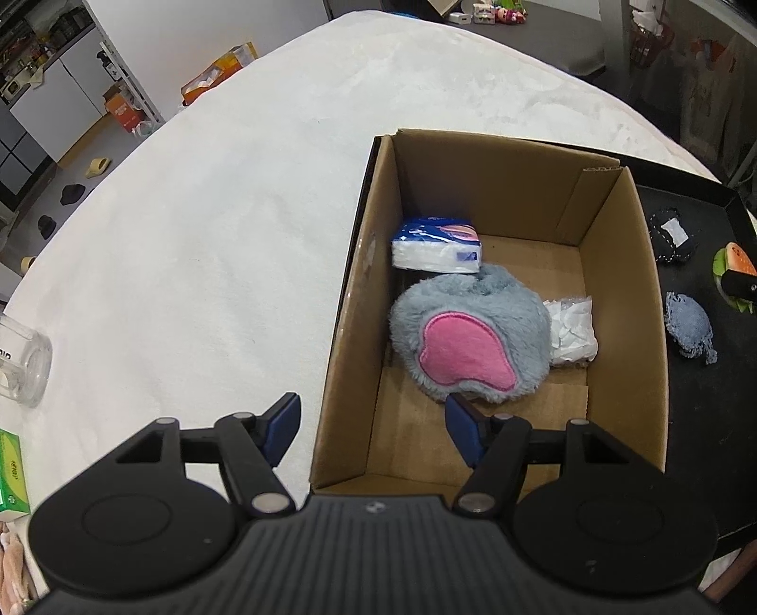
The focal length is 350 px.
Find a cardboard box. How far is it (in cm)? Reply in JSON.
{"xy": [615, 265], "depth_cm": 17.8}
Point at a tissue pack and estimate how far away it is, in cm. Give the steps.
Position in the image: (438, 246)
Edges: (391, 244), (481, 246)
Span in pixels = √((481 − 391)² + (246 − 244)²) = 90 px
Physical span ≈ 5.1 cm
Distance = focal length × physical span ÷ span in pixels = 350 × 5.1 ÷ 90 = 19.8 cm
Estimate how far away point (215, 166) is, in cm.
38.6
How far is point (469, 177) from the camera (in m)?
0.212
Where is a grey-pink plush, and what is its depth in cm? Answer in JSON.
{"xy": [468, 338], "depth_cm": 16.5}
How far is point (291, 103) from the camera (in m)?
0.411
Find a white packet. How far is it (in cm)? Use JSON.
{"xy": [570, 331], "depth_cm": 19.2}
